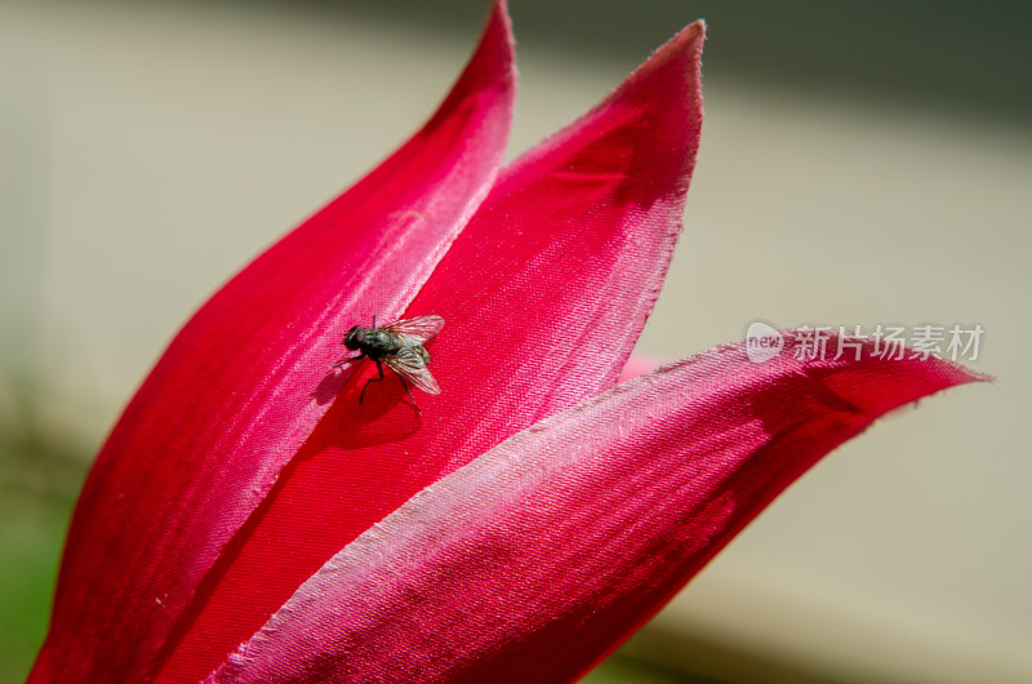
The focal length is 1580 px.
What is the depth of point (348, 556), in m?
0.110
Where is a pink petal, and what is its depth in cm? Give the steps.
Position in the image: (493, 338)
Edges: (173, 679), (699, 23)
Span in the image = √((699 - 173)² + (679 - 23)²) = 841 px
Physical span ≈ 6.3 cm
Distance from the camera = focal length × physical span / span in the image = 1580 × 6.3 / 841 = 11.8 cm
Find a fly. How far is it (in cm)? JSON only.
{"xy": [396, 351], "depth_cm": 11.6}
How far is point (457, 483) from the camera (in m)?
0.110
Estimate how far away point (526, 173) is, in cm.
12.8
